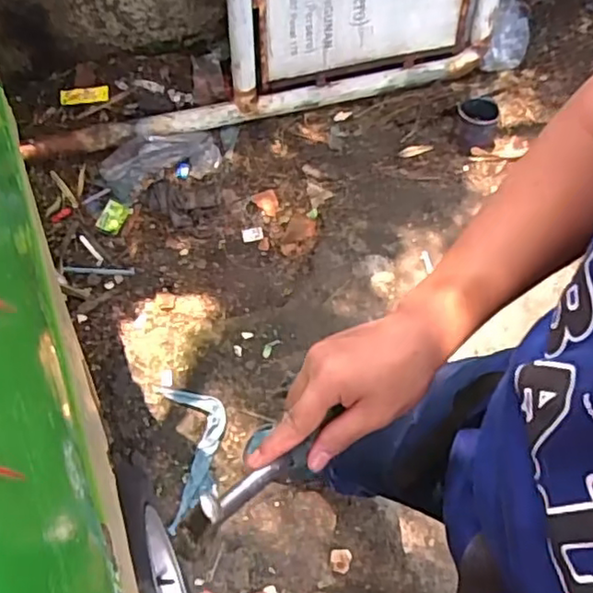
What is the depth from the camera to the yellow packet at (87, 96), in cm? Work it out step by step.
Opposite edges: (59, 98), (109, 93)
Real span across the line of sight ≈ 13.3 cm
Span in the image = √((109 - 59)² + (98 - 93)²) = 50 px
Focal length ≈ 630 px
Depth = focal length × real span / span in the image = 630 × 13.3 / 50 = 167.6 cm
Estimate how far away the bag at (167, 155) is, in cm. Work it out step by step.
Opposite edges: (102, 181), (239, 131)
Real span across the line of sight ≈ 36.5 cm
Span in the image = √((239 - 102)² + (181 - 131)²) = 146 px
Depth = focal length × real span / span in the image = 630 × 36.5 / 146 = 157.5 cm
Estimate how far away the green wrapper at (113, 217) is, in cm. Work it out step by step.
Opposite edges: (122, 203), (104, 232)
Real span across the line of sight ≈ 8.6 cm
Span in the image = √((122 - 104)² + (232 - 203)²) = 34 px
Depth = focal length × real span / span in the image = 630 × 8.6 / 34 = 159.4 cm
